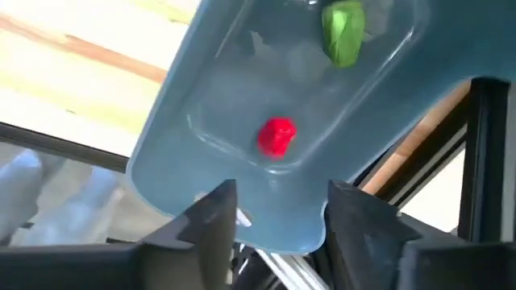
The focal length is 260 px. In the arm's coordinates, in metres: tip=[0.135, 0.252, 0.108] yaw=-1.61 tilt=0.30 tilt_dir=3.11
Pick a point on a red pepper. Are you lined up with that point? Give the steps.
Red pepper: at (276, 134)
Spot straight below the gripper: (277, 79)
Offset right in the image ~ 0.001 m
Offset up in the image ~ -0.041 m
Image right, in the arm's axes = (cos(yaw), sin(yaw)) = (cos(-1.61), sin(-1.61)) = (-0.039, -0.999)
Image up, in the arm's axes = (-sin(yaw), cos(yaw)) = (0.999, -0.039)
Move = offset right * image right + offset up * image up = 0.001 * (-0.039, -0.999) + (-0.041) * (0.999, -0.039) = (-0.041, 0.001) m
Target = tip + move = (0.135, 0.252) + (-0.041, 0.001) = (0.094, 0.253) m
Length of the move = sqrt((-0.041)**2 + 0.001**2) = 0.041 m
Lined up (within 0.02 m)? 0.041 >= 0.02, so no
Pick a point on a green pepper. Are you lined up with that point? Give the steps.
Green pepper: at (343, 30)
Spot straight below the gripper: (277, 79)
Offset right in the image ~ 0.039 m
Offset up in the image ~ 0.040 m
Image right, in the arm's axes = (cos(yaw), sin(yaw)) = (cos(-1.61), sin(-1.61)) = (-0.039, -0.999)
Image up, in the arm's axes = (-sin(yaw), cos(yaw)) = (0.999, -0.039)
Move = offset right * image right + offset up * image up = 0.039 * (-0.039, -0.999) + 0.040 * (0.999, -0.039) = (0.038, -0.041) m
Target = tip + move = (0.135, 0.252) + (0.038, -0.041) = (0.173, 0.211) m
Length of the move = sqrt(0.038**2 + (-0.041)**2) = 0.056 m
Lined up (within 0.02 m)? 0.056 >= 0.02, so no
